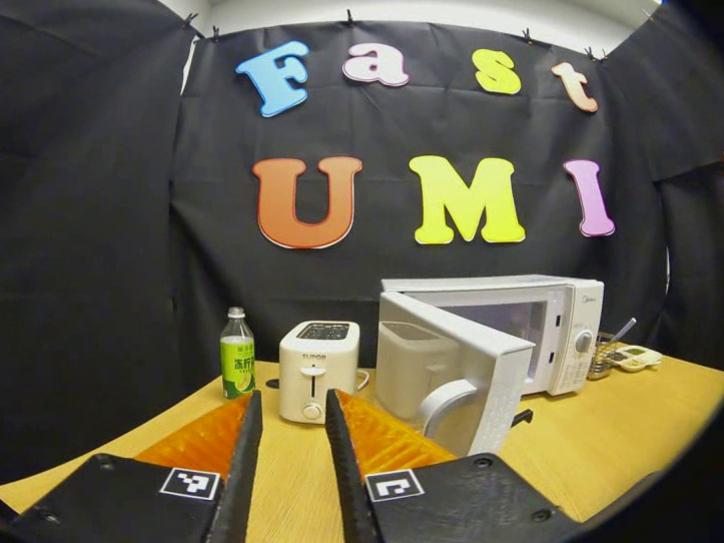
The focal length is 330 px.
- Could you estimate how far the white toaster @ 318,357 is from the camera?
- Roughly 441 millimetres from the viewpoint.
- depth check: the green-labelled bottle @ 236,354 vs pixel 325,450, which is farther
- The green-labelled bottle @ 236,354, by depth.
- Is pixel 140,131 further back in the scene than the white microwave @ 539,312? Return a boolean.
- True
